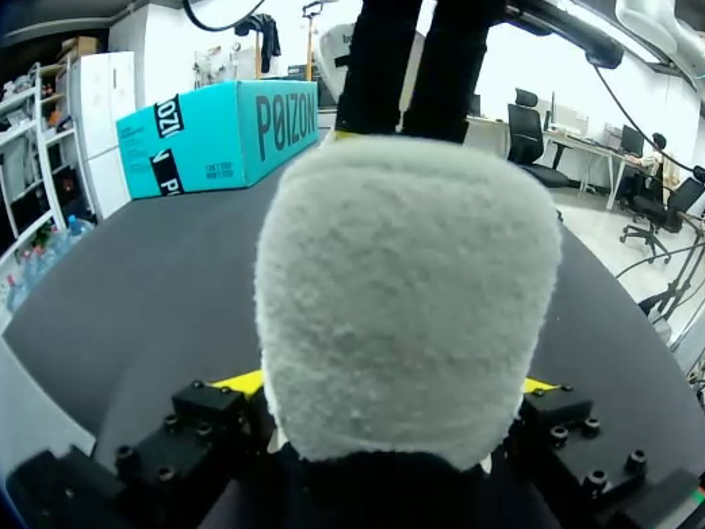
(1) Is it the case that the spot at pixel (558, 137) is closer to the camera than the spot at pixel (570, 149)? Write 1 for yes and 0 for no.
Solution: 1
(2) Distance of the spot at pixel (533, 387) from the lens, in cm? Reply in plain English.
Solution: 7.1 cm.
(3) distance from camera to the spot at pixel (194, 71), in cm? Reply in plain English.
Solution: The spot at pixel (194, 71) sits about 248.6 cm away.
